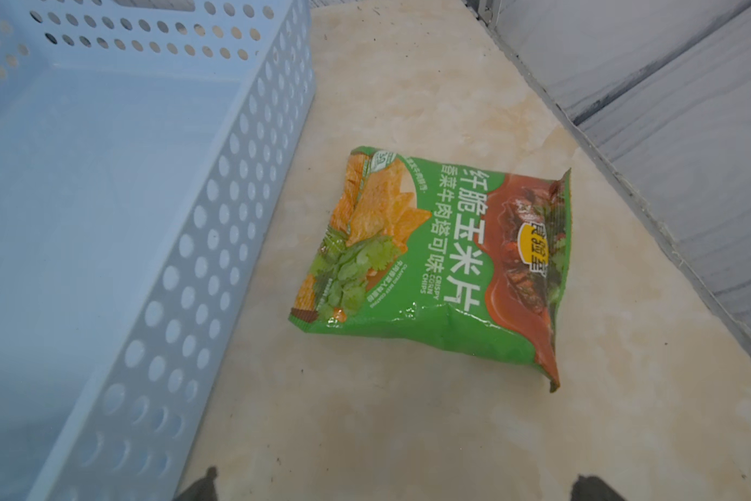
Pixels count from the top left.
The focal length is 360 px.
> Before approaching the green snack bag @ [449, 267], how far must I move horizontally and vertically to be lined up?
2.2 cm right; 1.5 cm up
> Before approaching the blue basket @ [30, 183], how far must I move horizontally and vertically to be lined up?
24.6 cm left; 3.3 cm up
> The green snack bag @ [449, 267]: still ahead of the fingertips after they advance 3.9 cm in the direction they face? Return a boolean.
True
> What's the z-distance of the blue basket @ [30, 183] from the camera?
23.9 cm
